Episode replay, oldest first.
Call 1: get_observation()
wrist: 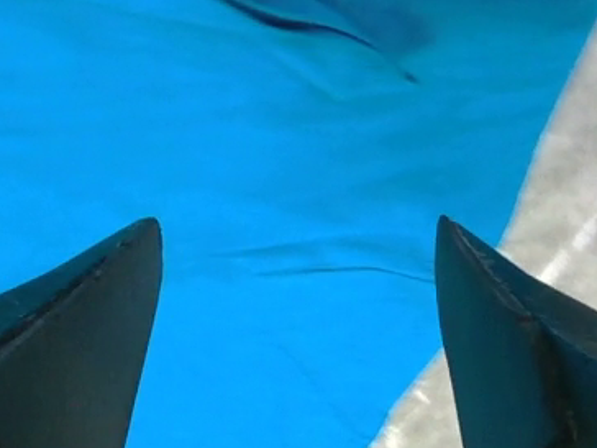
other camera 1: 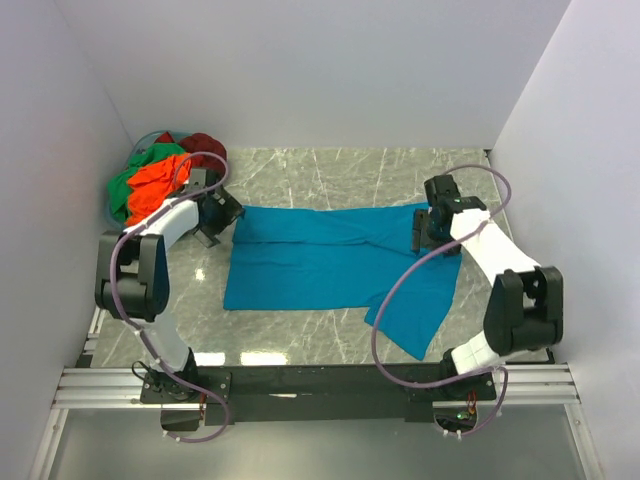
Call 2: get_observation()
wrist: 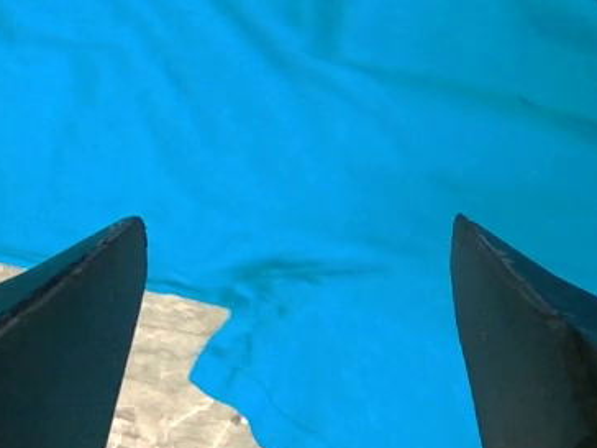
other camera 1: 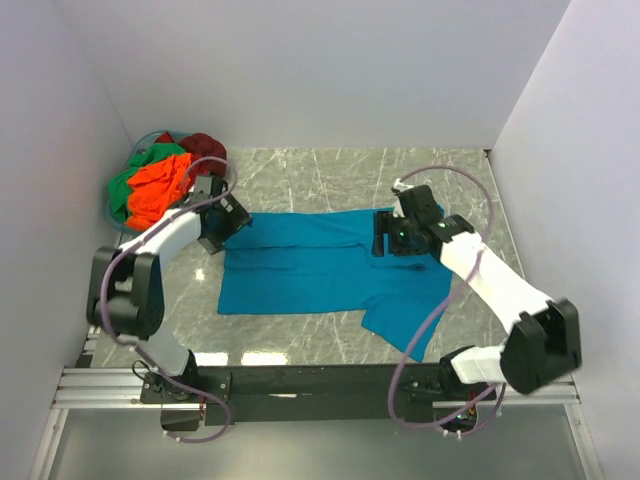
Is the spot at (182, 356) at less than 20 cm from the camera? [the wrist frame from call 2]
No.

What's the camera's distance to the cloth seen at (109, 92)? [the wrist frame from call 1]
~21.1 cm.

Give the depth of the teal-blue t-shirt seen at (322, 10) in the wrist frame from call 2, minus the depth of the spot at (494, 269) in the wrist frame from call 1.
14.0 cm.

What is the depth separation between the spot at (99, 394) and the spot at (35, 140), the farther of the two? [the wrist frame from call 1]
~10.8 cm.

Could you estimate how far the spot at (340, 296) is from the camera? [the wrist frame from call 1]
~26.6 cm.

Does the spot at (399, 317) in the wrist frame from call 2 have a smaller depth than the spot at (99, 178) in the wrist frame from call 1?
No.

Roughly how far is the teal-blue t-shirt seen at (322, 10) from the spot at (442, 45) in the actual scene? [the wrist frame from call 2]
~4.9 cm.

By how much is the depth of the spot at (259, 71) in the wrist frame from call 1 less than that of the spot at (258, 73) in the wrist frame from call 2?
5.6 cm.

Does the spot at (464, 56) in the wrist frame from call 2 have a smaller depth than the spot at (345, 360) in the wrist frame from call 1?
Yes.

